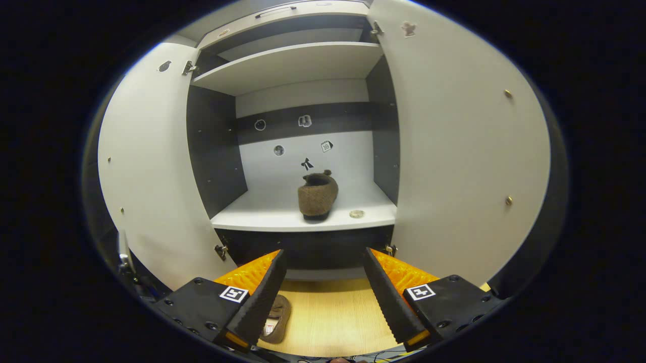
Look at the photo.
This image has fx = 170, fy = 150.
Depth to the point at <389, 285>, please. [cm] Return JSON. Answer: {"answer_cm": 7.6}
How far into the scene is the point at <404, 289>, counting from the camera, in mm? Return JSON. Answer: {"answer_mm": 69}
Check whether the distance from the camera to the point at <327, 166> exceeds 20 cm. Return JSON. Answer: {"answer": true}
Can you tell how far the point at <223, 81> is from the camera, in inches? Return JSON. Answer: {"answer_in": 12.5}
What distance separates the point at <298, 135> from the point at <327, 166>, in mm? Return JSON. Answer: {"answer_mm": 164}
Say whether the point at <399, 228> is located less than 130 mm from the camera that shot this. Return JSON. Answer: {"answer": false}
